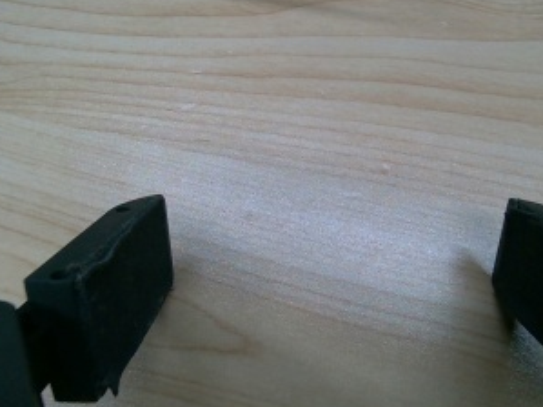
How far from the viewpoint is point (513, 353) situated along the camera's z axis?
88 millimetres

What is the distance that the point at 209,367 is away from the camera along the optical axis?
0.302ft

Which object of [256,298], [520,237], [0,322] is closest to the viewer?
[0,322]

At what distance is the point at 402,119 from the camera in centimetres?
12.1

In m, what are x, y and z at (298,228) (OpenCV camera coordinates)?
(0.008, 0.007, 0.107)

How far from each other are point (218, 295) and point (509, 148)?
0.310ft

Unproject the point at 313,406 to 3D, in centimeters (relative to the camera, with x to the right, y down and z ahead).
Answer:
(0.9, 4.5, 8.7)

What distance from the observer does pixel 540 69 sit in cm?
12.7

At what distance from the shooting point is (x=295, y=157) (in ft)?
0.383

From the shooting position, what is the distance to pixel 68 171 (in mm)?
119

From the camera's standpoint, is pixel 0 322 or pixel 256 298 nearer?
pixel 0 322

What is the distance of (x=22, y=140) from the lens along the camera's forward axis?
125 mm

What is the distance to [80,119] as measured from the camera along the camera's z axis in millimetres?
128

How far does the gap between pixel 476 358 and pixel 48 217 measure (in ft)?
0.383

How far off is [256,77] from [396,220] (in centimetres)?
6.6

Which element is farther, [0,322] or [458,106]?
[458,106]

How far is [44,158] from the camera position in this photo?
0.122m

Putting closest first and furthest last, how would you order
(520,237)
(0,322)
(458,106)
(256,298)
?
1. (0,322)
2. (520,237)
3. (256,298)
4. (458,106)

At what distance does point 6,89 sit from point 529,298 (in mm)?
161

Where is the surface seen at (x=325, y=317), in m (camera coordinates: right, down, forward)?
(0.013, 0.028, 0.095)

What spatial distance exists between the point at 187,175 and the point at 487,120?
0.093 m

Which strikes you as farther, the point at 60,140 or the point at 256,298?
the point at 60,140

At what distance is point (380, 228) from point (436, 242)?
0.015m
